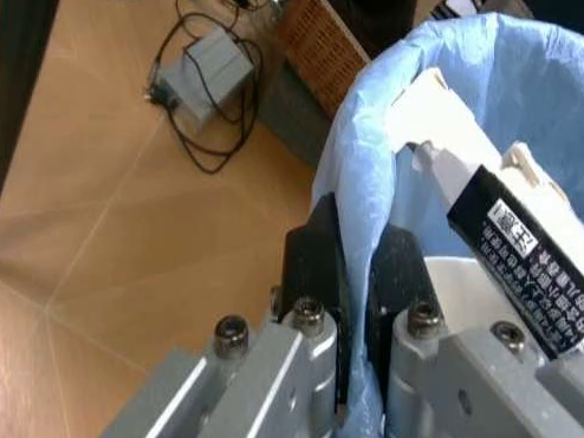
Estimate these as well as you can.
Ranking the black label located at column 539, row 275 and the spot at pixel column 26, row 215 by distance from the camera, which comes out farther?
The spot at pixel column 26, row 215.
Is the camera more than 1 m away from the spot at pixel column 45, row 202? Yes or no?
No.
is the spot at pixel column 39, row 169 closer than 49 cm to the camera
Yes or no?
No.
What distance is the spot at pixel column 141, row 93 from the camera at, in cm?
Approximately 91.2 cm.
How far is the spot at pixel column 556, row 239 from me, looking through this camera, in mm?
Approximately 96 mm.
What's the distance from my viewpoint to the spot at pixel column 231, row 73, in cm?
Approximately 102.0 cm.
